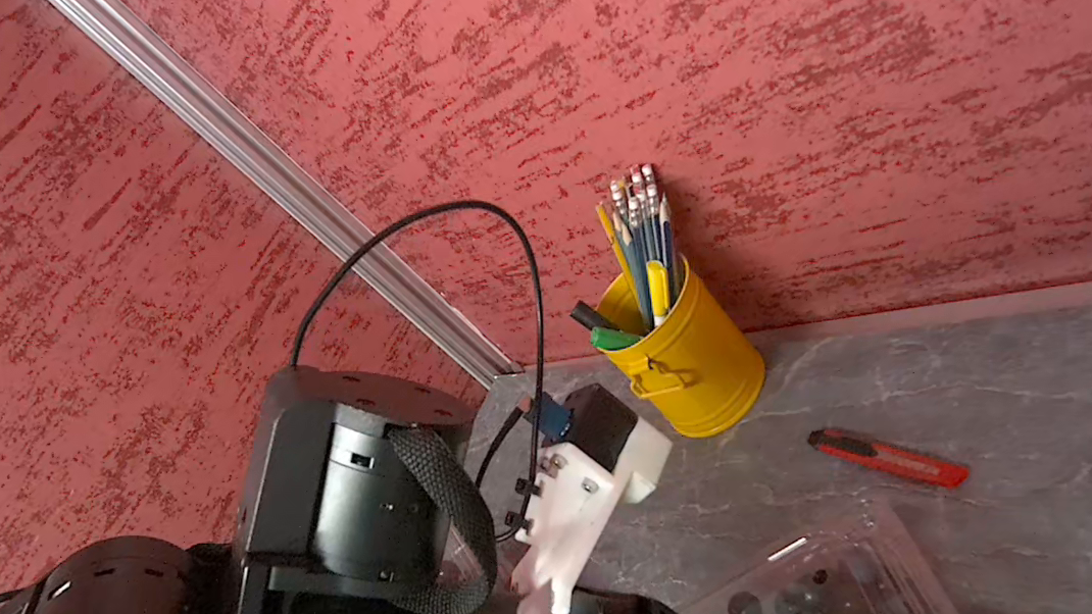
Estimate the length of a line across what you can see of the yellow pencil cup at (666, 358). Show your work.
Physical size ≈ 8.8 cm
Edges: (631, 387), (725, 313)
Size in the image = √((725 − 631)² + (387 − 313)²) = 120 px
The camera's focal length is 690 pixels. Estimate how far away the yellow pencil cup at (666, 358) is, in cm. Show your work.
Depth = focal length × physical size / size in the image = 690 × 8.8 / 120 = 50.6 cm
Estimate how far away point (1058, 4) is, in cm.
32.0
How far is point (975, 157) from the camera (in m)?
0.400
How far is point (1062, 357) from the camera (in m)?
0.402
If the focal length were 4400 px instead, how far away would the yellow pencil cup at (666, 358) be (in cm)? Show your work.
Depth = focal length × physical size / size in the image = 4400 × 8.8 / 120 = 322.7 cm
